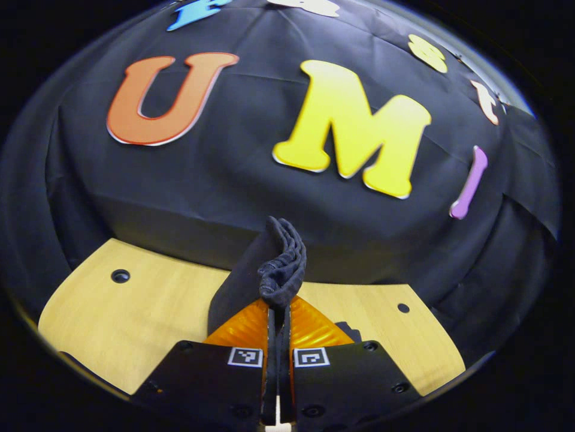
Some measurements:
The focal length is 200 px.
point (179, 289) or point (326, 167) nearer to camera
Point (326, 167), it seems.

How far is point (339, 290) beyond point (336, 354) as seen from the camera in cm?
It's 43.6 cm deeper.

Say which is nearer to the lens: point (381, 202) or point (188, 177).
Point (188, 177) is in front.

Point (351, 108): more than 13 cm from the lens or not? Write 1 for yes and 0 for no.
1

